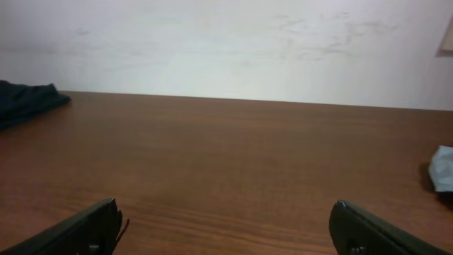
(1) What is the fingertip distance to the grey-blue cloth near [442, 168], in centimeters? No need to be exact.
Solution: 40 centimeters.
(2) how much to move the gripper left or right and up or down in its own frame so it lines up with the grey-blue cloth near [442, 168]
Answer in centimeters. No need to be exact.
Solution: 31 centimeters right, 12 centimeters down.
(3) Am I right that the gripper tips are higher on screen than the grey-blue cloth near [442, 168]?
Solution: No.
